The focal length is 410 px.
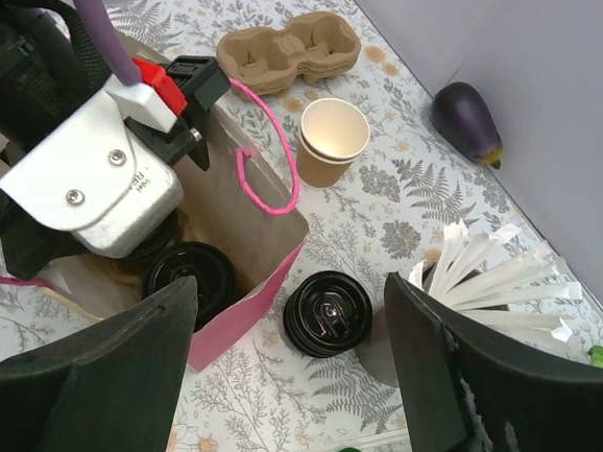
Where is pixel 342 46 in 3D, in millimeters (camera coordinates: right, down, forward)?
(64, -279, 641)

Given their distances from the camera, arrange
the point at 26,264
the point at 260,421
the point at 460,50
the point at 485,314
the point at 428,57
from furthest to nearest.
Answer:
1. the point at 428,57
2. the point at 460,50
3. the point at 260,421
4. the point at 485,314
5. the point at 26,264

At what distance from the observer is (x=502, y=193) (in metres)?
0.650

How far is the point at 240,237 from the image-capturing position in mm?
400

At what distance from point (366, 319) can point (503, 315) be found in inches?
5.42

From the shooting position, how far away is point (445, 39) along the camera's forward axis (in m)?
0.664

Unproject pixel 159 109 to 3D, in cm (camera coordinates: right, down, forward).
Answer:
(-4.8, -4.0, 13.8)

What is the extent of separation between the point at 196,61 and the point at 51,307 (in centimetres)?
36.6

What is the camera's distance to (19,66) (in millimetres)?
177

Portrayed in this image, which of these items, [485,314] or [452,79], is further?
[452,79]

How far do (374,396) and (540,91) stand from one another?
1.529 ft

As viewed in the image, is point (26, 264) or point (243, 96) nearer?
point (26, 264)

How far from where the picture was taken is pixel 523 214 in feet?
2.112

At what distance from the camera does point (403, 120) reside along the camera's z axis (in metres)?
0.672

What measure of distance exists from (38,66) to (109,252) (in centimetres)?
10.0

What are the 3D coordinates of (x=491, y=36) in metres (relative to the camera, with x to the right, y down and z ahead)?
(0.276, -0.275, 0.598)

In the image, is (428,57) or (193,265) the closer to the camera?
(193,265)

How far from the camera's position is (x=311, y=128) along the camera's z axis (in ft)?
1.631

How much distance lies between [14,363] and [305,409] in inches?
17.00

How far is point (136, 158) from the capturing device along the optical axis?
0.149 m

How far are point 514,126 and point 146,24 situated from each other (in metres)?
0.594

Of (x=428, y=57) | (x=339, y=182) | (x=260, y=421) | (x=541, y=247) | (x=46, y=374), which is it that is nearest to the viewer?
(x=46, y=374)

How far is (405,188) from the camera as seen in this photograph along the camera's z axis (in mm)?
616
